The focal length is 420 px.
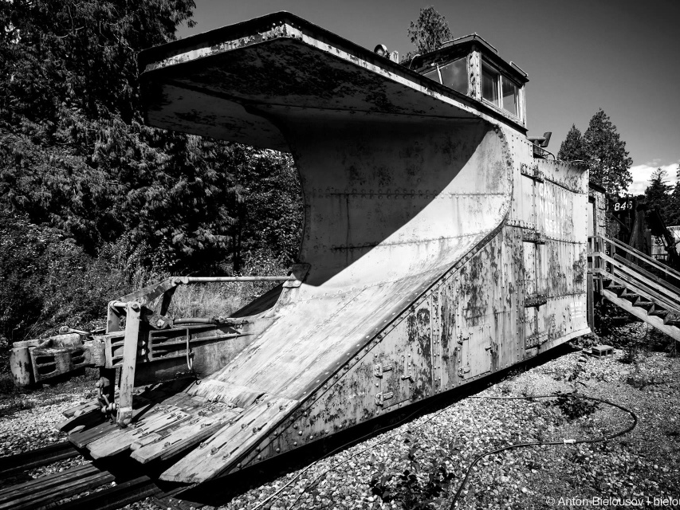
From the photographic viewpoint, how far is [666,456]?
4040mm

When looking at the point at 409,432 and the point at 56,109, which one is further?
the point at 56,109

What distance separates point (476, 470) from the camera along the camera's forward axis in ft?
12.9

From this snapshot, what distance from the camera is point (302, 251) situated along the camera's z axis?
7.05 m

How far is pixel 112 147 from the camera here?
1394 centimetres

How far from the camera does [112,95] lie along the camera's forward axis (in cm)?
1504

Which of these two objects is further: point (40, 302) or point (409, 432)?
point (40, 302)

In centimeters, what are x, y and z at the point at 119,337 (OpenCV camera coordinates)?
(-234, 87, 448)

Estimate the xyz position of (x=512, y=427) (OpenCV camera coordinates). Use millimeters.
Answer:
(2064, 2058, 4928)

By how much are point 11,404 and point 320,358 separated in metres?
6.38

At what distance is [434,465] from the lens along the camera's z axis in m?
4.03

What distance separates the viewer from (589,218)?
534 inches

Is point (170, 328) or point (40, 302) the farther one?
point (40, 302)

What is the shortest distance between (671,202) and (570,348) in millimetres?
77213

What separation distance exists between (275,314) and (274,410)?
8.45 feet

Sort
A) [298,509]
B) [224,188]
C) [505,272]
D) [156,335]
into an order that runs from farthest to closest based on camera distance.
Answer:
1. [224,188]
2. [505,272]
3. [156,335]
4. [298,509]

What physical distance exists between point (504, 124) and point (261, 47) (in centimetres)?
426

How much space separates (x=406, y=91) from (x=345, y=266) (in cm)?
288

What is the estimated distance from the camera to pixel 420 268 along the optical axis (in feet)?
20.4

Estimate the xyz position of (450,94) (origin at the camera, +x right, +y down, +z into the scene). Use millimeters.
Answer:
(1502, -2175, 5618)

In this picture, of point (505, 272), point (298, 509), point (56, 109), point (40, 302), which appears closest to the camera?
point (298, 509)

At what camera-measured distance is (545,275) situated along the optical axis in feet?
24.2

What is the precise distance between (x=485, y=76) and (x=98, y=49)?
1307 centimetres
